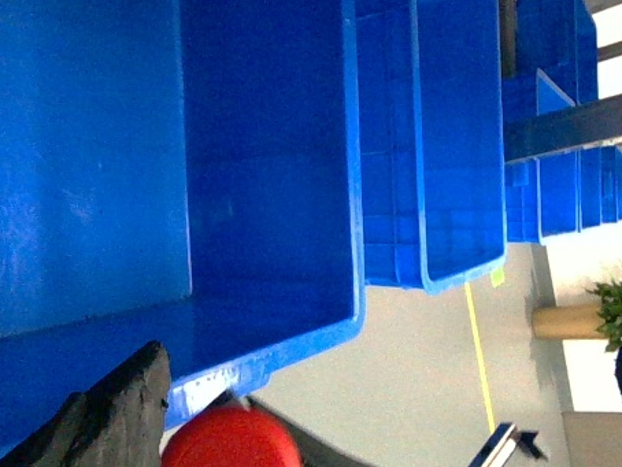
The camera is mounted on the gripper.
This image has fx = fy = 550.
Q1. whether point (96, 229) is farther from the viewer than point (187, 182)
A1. No

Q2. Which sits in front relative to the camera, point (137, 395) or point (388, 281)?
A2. point (137, 395)

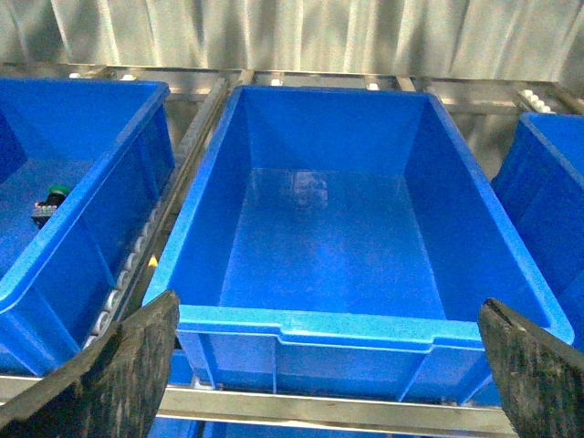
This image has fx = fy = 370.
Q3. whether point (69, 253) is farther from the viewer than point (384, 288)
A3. No

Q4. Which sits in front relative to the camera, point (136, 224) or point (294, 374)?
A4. point (294, 374)

